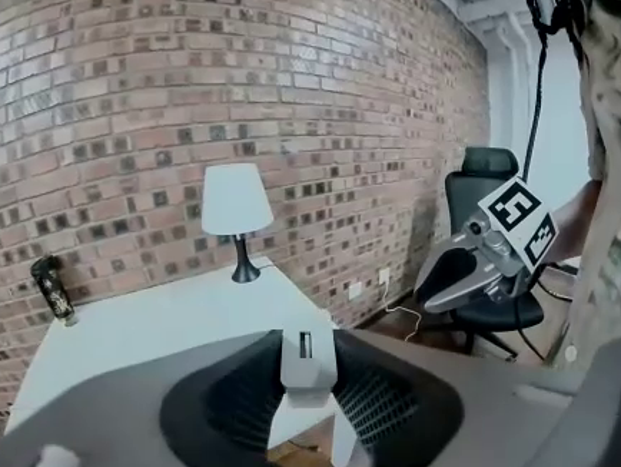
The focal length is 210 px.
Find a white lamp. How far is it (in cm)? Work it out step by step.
Location: (235, 209)
Edge pixels: (202, 223), (269, 223)
Size in pixels = 269 − 202 = 67 px
Real size ≈ 17.9 cm
Distance = focal length × real size ÷ size in pixels = 210 × 17.9 ÷ 67 = 56.1 cm
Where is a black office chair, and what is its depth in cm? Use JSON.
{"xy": [462, 194], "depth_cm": 101.5}
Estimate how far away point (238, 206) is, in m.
0.536
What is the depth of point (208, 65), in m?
0.532
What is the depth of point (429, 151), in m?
1.219
